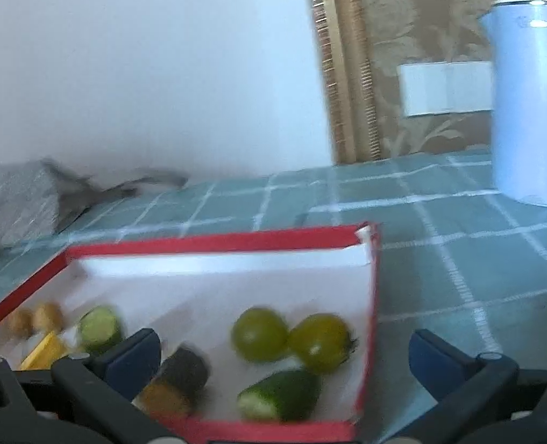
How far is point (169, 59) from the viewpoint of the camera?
0.730 m

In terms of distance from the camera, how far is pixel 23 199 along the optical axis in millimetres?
522

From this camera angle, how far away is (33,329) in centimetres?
29.9

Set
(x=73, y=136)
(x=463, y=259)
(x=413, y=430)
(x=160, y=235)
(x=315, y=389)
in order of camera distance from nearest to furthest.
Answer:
1. (x=413, y=430)
2. (x=315, y=389)
3. (x=463, y=259)
4. (x=160, y=235)
5. (x=73, y=136)

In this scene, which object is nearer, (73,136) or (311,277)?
(311,277)

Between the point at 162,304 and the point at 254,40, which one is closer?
the point at 162,304

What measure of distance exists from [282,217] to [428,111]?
1.199 feet

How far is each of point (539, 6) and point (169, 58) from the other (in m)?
0.648

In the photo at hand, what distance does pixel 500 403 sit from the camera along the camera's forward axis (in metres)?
0.066

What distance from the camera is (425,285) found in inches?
11.24

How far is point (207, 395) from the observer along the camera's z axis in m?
0.216

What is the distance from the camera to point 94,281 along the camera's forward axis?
0.381 m

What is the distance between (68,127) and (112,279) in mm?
577

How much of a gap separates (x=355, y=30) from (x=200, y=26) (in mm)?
302

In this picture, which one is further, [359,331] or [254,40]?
[254,40]

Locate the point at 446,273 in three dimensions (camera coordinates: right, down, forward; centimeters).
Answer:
(13.6, 4.0, 29.4)

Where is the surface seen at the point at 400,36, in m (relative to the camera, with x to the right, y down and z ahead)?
(0.209, -0.312, 0.597)

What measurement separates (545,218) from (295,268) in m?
0.263

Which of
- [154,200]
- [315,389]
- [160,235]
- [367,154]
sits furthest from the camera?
[367,154]

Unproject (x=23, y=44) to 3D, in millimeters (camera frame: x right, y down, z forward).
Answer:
(-575, -412, 730)

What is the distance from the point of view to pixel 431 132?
2.134 ft

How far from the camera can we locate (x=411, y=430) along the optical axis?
0.194 ft

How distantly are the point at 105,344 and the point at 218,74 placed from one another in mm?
620
